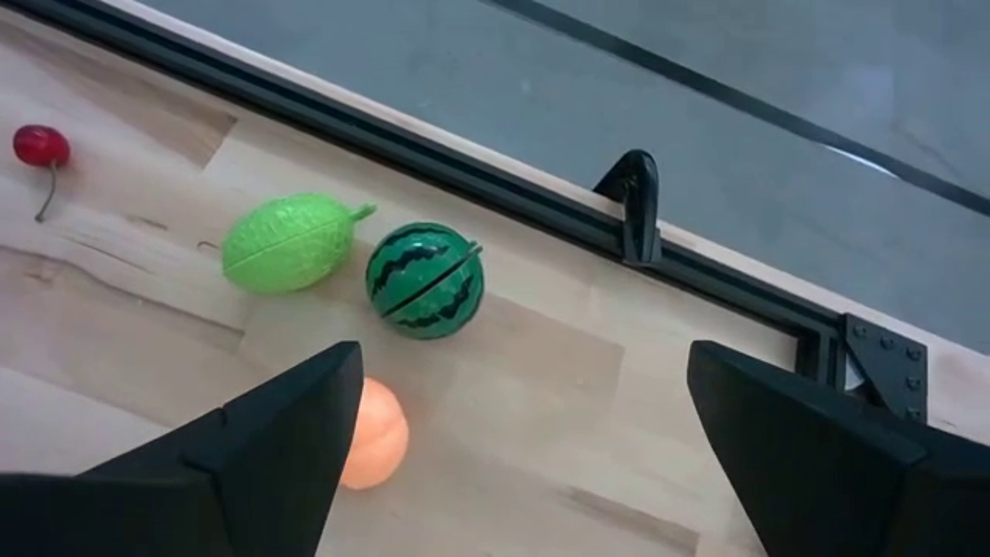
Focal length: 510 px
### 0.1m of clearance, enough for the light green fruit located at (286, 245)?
yep

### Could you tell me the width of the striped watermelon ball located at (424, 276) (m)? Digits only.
0.059

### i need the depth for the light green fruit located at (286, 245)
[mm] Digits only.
251

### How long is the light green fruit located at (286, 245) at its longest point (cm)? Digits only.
6.5

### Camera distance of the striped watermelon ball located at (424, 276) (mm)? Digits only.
242

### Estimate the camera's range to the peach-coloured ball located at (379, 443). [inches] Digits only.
9.2

